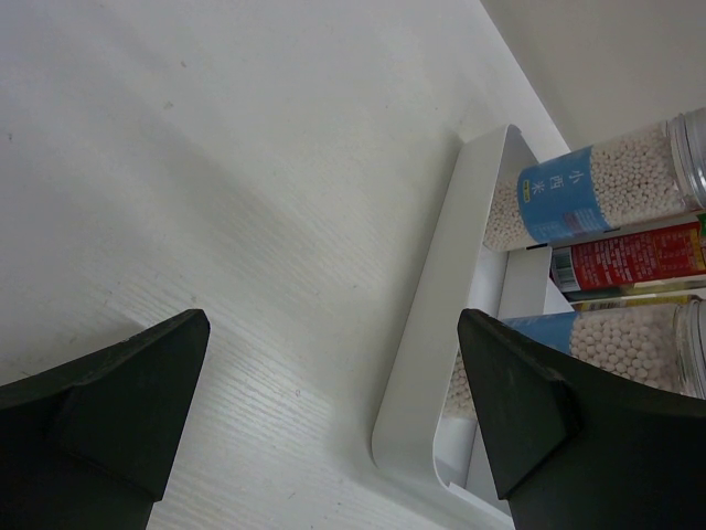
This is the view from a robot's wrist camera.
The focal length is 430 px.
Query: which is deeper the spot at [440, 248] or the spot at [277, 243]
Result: The spot at [440, 248].
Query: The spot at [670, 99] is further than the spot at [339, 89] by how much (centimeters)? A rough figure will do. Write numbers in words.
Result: Twenty-one centimetres.
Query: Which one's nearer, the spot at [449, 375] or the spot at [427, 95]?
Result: The spot at [449, 375].
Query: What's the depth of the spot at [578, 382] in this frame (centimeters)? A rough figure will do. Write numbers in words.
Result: Eight centimetres.
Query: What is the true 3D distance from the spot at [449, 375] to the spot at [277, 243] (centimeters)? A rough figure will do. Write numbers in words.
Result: Eleven centimetres.
